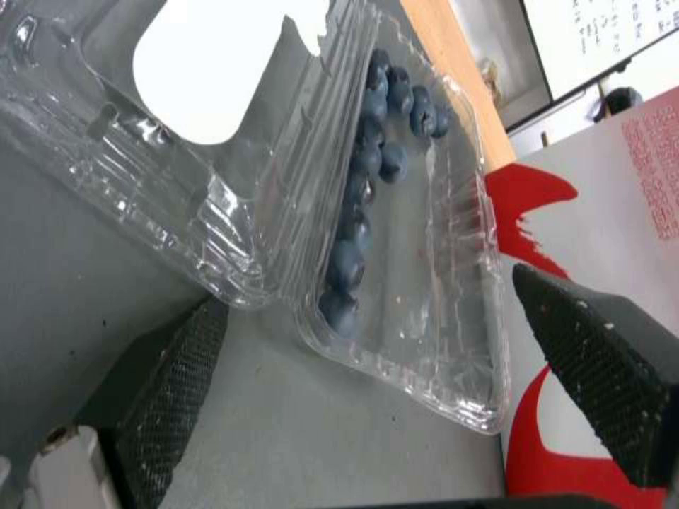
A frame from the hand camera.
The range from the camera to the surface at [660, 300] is 24 centimeters.
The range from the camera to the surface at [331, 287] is 16 centimeters.
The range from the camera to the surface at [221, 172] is 13 centimeters.
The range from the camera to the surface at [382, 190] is 23 centimeters.
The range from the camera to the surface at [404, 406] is 20 centimeters.
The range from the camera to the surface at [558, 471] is 26 centimeters.
